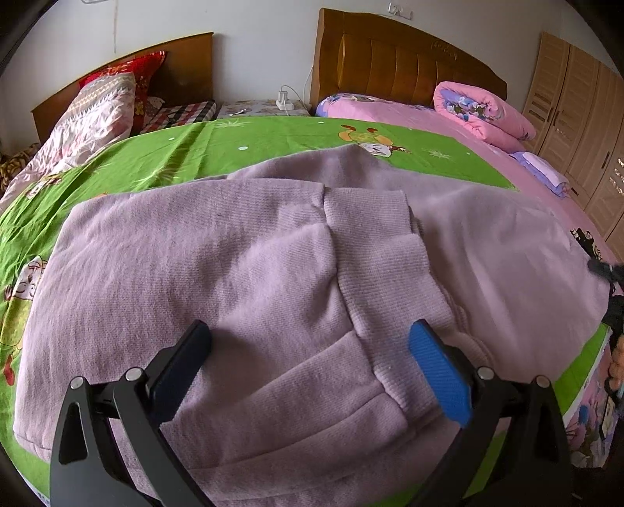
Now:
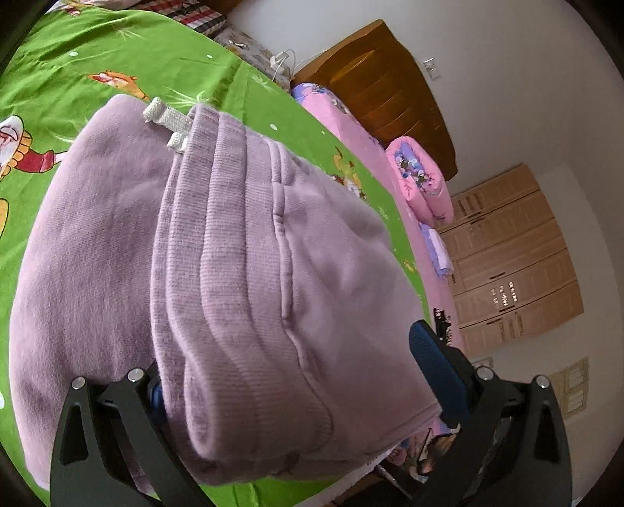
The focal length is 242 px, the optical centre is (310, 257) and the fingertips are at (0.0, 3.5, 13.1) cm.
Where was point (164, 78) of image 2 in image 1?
[130, 176]
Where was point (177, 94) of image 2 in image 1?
[138, 181]
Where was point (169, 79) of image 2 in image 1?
[133, 175]
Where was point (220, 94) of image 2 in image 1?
[177, 156]
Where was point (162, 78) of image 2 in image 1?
[128, 178]
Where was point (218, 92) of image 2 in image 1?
[174, 156]
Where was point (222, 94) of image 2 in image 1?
[180, 156]
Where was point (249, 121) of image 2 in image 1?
[208, 159]
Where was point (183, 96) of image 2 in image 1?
[142, 179]
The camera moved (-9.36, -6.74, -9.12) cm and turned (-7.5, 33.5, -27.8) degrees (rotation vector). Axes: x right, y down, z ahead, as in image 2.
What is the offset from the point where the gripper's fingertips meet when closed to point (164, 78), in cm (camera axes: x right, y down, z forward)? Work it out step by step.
Match in image 1: (130, 176)
Lens distortion: too large to triangulate
Depth ~ 15.9 cm
Right of the camera ~ -14.6 cm
Down from the camera ~ -18.0 cm
From the fingertips = (right, down, depth) - fingertips = (-14.6, -18.0, 15.9) - (0.0, 3.5, 13.1) = (-14.6, -21.5, 2.8) cm
Between the fingers? no
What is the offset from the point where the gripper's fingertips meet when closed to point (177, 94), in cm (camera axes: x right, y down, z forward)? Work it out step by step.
Match in image 1: (138, 181)
Lens distortion: too large to triangulate
Depth ~ 16.8 cm
Right of the camera ~ -12.8 cm
Down from the camera ~ -15.7 cm
From the fingertips = (right, down, depth) - fingertips = (-12.8, -15.7, 16.8) - (0.0, 3.5, 13.1) = (-12.8, -19.2, 3.7) cm
Between the fingers? no
